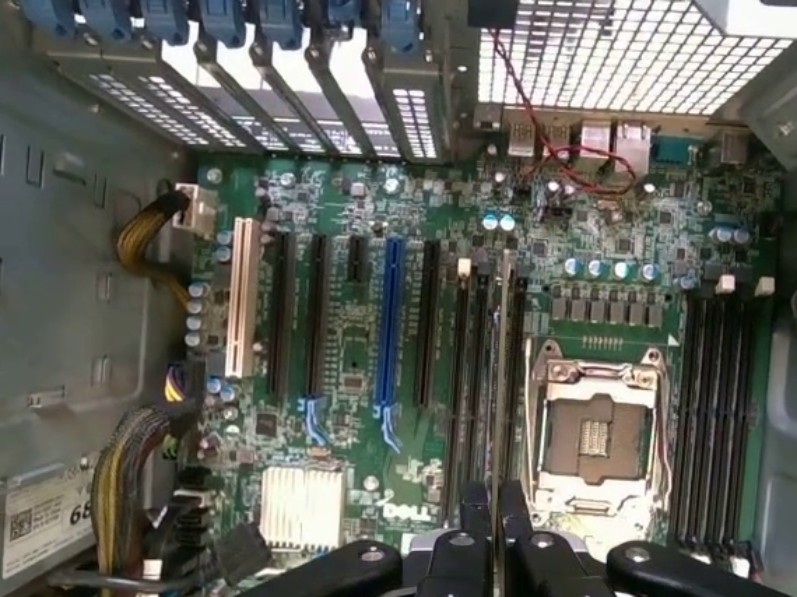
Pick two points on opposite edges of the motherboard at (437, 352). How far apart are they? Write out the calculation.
True size ≈ 31.5 cm
Edges: (191, 359), (768, 344)
Apparent size = √((768 − 191)² + (359 − 344)²) = 577 px
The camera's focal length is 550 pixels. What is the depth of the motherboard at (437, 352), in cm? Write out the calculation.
Depth = focal length × true size ÷ apparent size = 550 × 31.5 ÷ 577 = 30.0 cm
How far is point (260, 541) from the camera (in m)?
0.268
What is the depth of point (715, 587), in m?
0.091
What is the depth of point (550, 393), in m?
0.293
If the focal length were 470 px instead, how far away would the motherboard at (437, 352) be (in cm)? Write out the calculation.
Depth = focal length × true size ÷ apparent size = 470 × 31.5 ÷ 577 = 25.7 cm
